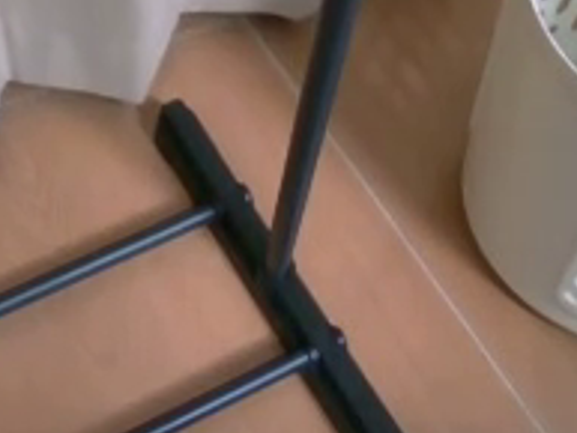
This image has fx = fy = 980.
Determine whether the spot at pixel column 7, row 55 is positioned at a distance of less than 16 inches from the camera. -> No
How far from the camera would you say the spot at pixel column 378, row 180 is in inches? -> 38.4 inches
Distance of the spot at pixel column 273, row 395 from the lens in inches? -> 33.0 inches
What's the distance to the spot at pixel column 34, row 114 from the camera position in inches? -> 38.1 inches
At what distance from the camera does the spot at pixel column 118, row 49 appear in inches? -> 35.3 inches
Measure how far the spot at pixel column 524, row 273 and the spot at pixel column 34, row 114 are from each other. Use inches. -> 19.2 inches
